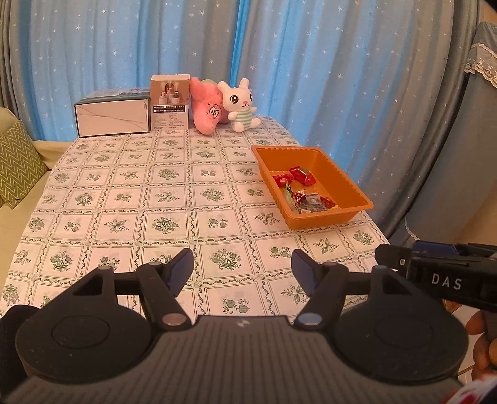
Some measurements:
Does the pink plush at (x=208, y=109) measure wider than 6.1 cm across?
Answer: yes
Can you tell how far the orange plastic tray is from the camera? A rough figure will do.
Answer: 50 cm
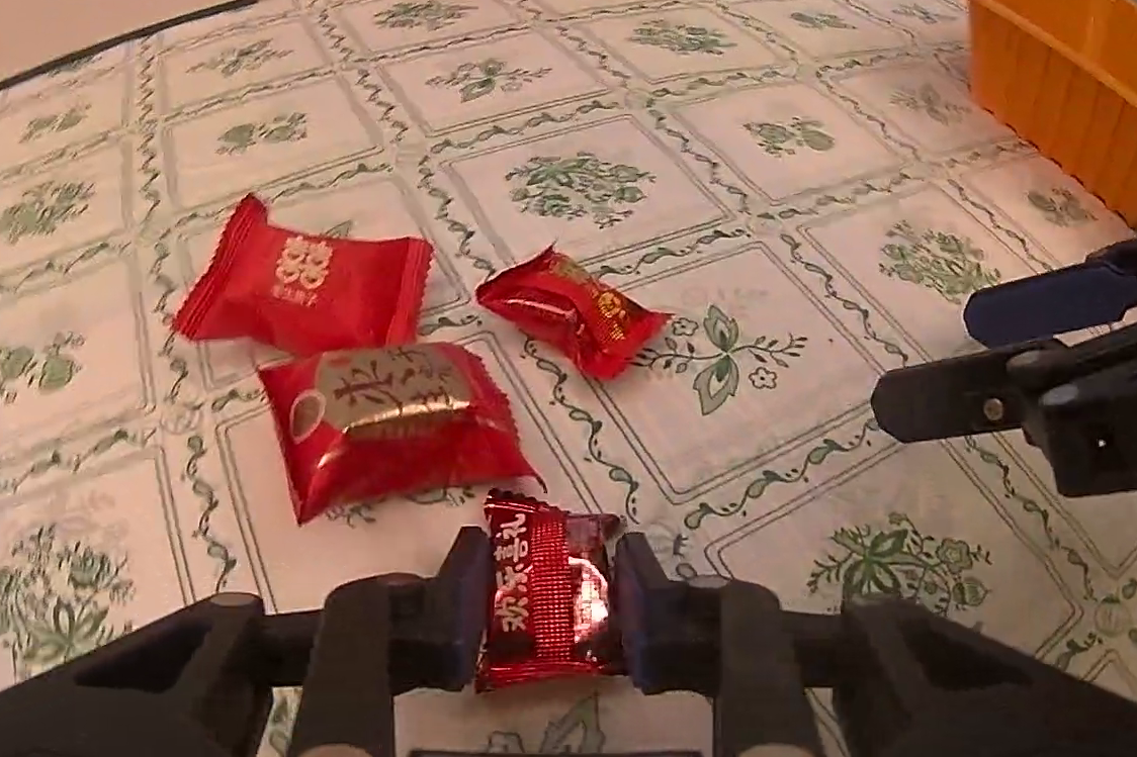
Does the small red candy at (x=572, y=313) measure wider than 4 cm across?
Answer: no
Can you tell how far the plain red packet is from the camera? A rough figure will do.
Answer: 20 cm
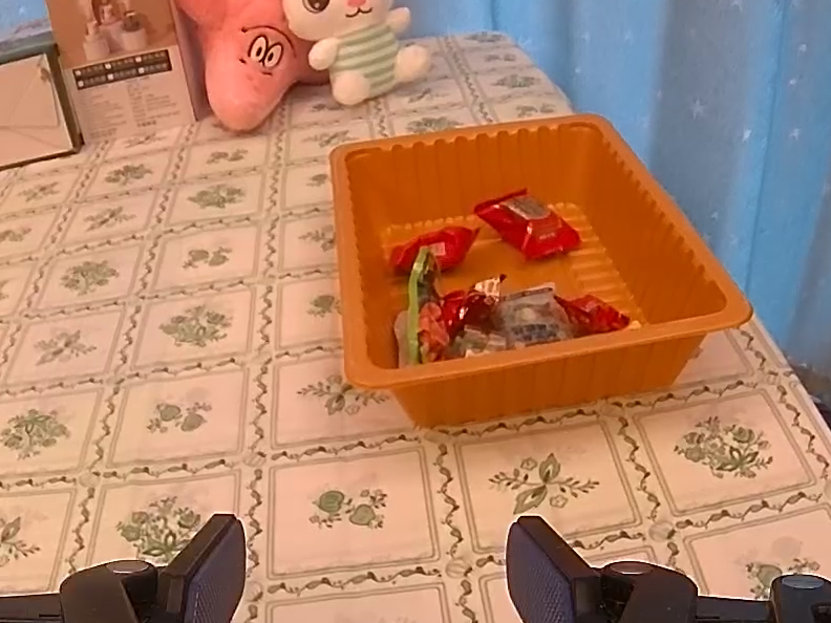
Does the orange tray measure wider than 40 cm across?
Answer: no
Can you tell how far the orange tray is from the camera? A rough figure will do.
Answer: 46 cm
